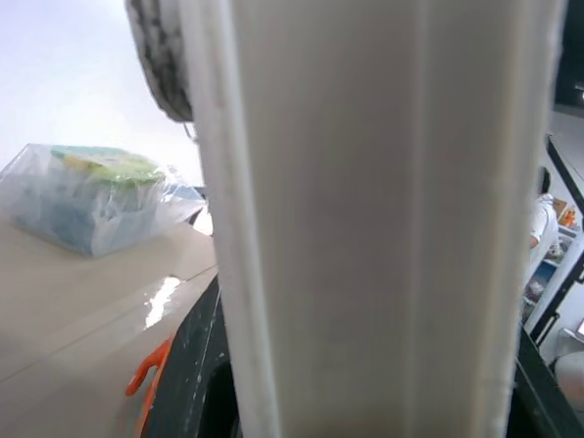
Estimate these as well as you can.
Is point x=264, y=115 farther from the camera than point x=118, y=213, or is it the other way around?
Point x=118, y=213

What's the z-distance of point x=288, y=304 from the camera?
5.8cm

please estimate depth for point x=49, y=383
33.8cm

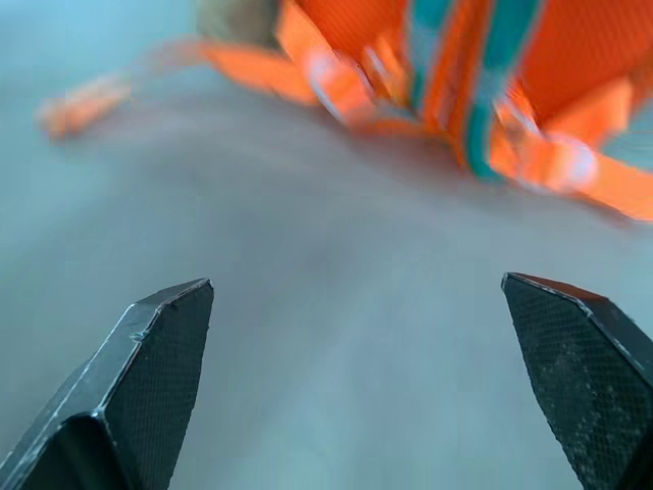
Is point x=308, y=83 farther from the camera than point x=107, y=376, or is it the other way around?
Point x=308, y=83

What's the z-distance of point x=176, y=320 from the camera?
8.0cm

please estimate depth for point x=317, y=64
24.0cm

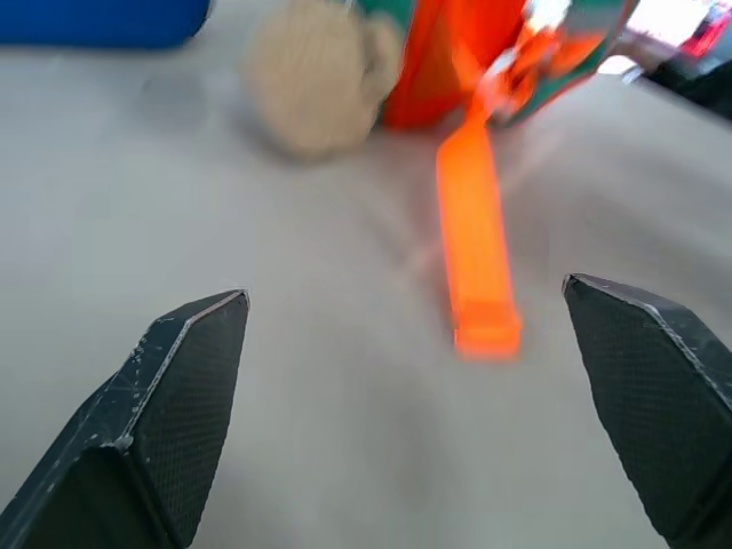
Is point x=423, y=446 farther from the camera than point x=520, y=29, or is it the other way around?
Point x=520, y=29

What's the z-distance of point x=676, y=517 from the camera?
6.6cm

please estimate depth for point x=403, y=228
22.6cm

